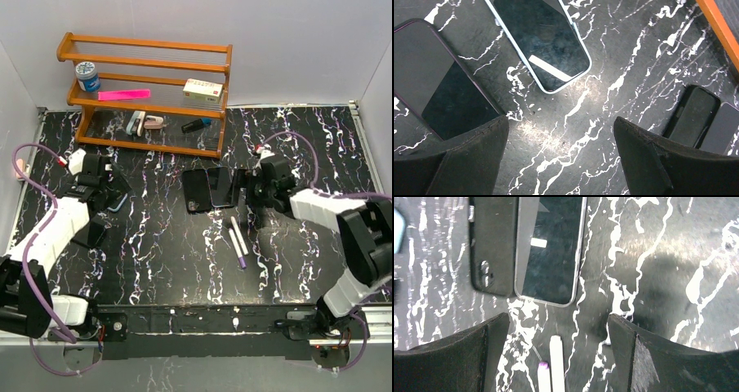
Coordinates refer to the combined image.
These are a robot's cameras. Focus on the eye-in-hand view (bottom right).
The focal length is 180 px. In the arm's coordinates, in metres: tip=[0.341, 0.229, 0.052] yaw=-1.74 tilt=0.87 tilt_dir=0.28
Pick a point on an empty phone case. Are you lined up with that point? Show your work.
Empty phone case: pixel (494, 246)
Where the gripper would land if lowered vertically: (574, 310)
Gap right in the image ≈ -0.103 m
Gap up in the image ≈ 0.072 m
Image right, in the arm's axes = (cos(yaw), sin(yaw)) = (cos(-1.74), sin(-1.74)) = (-0.168, -0.986)
Image up, in the arm's axes = (-sin(yaw), cos(yaw)) = (0.986, -0.168)
Move = gap right × image right + gap up × image up = -0.103 × (-0.168, -0.986) + 0.072 × (0.986, -0.168) = (0.088, 0.089) m
Goal = tip + move = (0.341, 0.229) + (0.088, 0.089) = (0.429, 0.318) m
Distance to move = √(0.088² + 0.089²) = 0.125 m
Lined up (within 0.02 m)? 0.125 ≥ 0.02, so no
